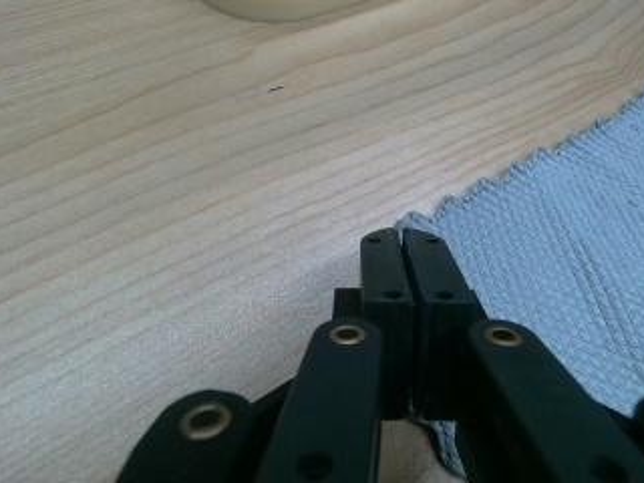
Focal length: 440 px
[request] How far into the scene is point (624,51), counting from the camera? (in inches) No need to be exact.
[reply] Looks like 7 inches.
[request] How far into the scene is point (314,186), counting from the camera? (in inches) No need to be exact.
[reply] Looks like 5 inches.
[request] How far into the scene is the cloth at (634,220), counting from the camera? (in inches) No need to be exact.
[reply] Looks like 5 inches.
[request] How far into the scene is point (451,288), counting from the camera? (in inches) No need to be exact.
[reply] Looks like 3 inches.
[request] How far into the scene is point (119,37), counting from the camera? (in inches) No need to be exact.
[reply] Looks like 6 inches.
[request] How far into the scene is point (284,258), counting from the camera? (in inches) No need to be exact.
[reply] Looks like 5 inches.
